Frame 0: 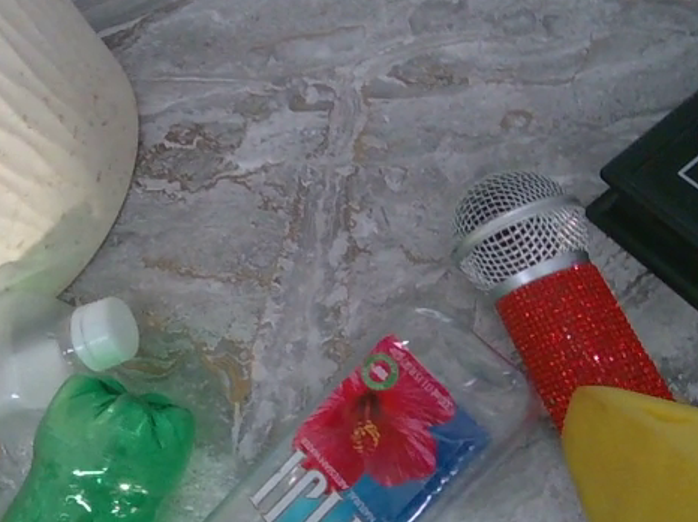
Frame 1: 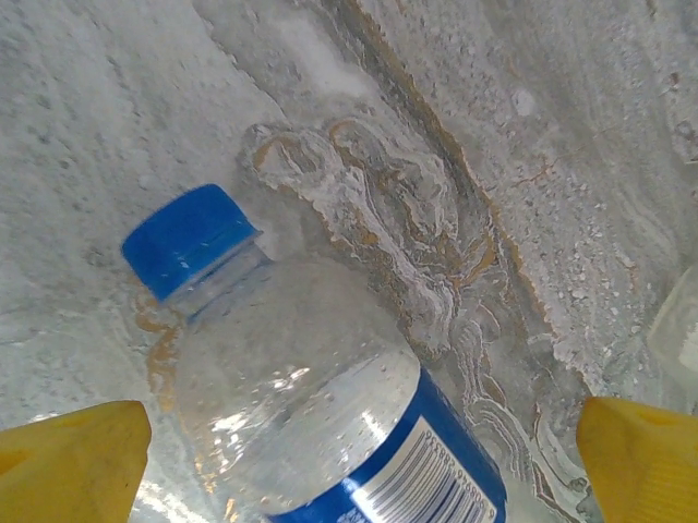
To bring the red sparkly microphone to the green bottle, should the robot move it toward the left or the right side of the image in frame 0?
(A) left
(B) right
A
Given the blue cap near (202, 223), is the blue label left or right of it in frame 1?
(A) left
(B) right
B
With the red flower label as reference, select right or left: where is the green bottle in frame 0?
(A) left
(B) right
A
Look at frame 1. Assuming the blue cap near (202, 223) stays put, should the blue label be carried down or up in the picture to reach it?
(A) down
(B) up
B
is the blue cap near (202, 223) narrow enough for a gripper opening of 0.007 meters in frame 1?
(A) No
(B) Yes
A
